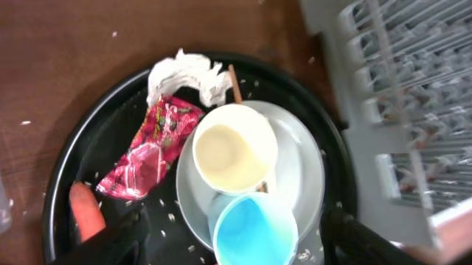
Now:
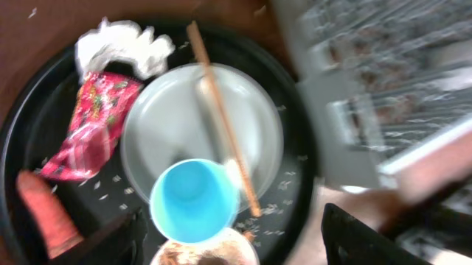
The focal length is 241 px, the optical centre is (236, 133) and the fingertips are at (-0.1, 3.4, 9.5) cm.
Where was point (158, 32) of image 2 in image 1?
[224, 66]
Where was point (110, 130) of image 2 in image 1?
[165, 152]
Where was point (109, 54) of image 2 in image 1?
[180, 80]
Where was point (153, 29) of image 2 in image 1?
[221, 63]
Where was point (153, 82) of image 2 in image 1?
[213, 111]
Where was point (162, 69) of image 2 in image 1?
[224, 99]
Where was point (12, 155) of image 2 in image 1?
[70, 164]
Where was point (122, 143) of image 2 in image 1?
[177, 169]
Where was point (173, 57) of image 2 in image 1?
[234, 90]
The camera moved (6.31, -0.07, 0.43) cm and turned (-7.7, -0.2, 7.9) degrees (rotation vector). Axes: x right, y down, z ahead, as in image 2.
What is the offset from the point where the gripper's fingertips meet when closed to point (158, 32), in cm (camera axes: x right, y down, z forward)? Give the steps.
In image 1: (224, 66)
Lens distortion: small
With the camera's turn undone = (224, 66) rotated by (7.7, 0.2, -7.9) degrees = (212, 32)
Parallax in x = 212 - 158 = 54 px
Pixels from centre = 212 - 236 = -24 px
Depth = (focal length * move right - pixels from centre * move ahead) / parallax = (241 * 6.31 - (-24) * 0.43) / 54 = (1520.71 - (-10.32)) / 54 = 1531.03 / 54 = 28.4 cm
Right of the camera: about -9.3 cm
Down from the camera: about -12.0 cm
Offset = (right, down, depth) - fingertips = (-9.3, -12.0, 28.4) - (-0.1, 3.4, 9.5) = (-9.2, -15.4, 18.9) cm
Between the fingers? no
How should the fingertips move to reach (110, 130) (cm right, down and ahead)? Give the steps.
In image 1: (165, 152)
Lens distortion: small
With the camera's turn undone = (165, 152) rotated by (7.7, 0.2, -7.9) degrees = (167, 129)
Parallax in x = 167 - 110 = 57 px
Pixels from centre = 167 - 236 = -69 px
Depth = (focal length * move right - pixels from centre * move ahead) / parallax = (241 * 6.31 - (-69) * 0.43) / 57 = (1520.71 - (-29.67)) / 57 = 1550.38 / 57 = 27.2 cm
Right of the camera = (x - centre x) * depth / focal length = (110 - 236) * 27.2 / 241 = -14.2 cm
Down from the camera = (y - centre y) * depth / focal length = (130 - 133) * 27.2 / 241 = -0.3 cm
Offset = (right, down, depth) - fingertips = (-14.2, -0.3, 27.2) - (-0.1, 3.4, 9.5) = (-14.1, -3.7, 17.7) cm
Between the fingers? no
